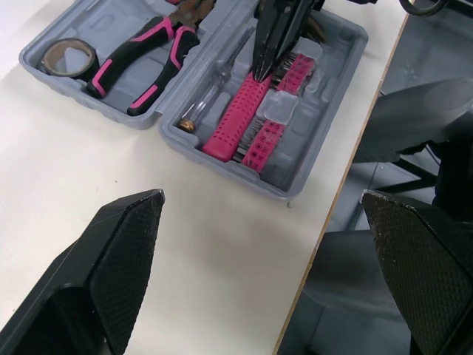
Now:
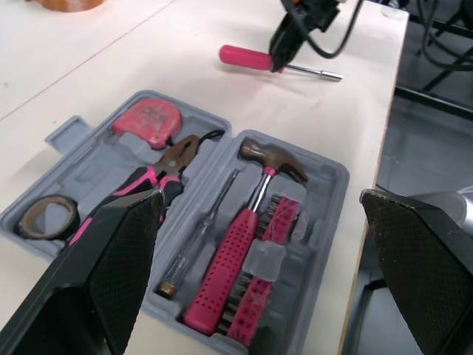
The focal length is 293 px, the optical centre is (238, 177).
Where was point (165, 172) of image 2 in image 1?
[181, 23]
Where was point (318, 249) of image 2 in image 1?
[330, 102]
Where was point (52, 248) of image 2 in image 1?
[75, 83]
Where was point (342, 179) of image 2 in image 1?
[360, 41]
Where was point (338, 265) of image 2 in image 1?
[347, 120]
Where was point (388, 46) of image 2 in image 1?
out of view
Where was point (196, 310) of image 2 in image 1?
[213, 142]
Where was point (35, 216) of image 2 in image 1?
[55, 58]
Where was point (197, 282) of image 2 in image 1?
[214, 122]
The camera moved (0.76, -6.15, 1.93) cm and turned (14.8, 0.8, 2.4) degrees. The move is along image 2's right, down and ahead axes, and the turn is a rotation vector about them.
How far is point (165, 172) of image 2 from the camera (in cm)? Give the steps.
In image 1: (181, 23)
Lens distortion: small
Without the rotation = (181, 23) rotated by (-14.8, -0.8, -2.4) degrees = (178, 112)
Shift in y = 112 - 172 = -60 px
Pixels from centre = 112 - 177 = -65 px
Depth = (focal length · move down - pixels from centre · move ahead) / shift = (293 · (-6.15) - (-65) · 1.93) / (-60) = (-1801.95 - (-125.45)) / (-60) = -1676.5 / (-60) = 27.9 cm
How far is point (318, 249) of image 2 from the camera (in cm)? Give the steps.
In image 1: (330, 102)
Lens distortion: small
Without the rotation = (330, 102) rotated by (-14.8, -0.8, -2.4) degrees = (321, 176)
Shift in y = 176 - 249 = -73 px
Pixels from centre = 176 - 177 = -1 px
Depth = (focal length · move down - pixels from centre · move ahead) / shift = (293 · (-6.15) - (-1) · 1.93) / (-73) = (-1801.95 - (-1.93)) / (-73) = -1800.02 / (-73) = 24.7 cm
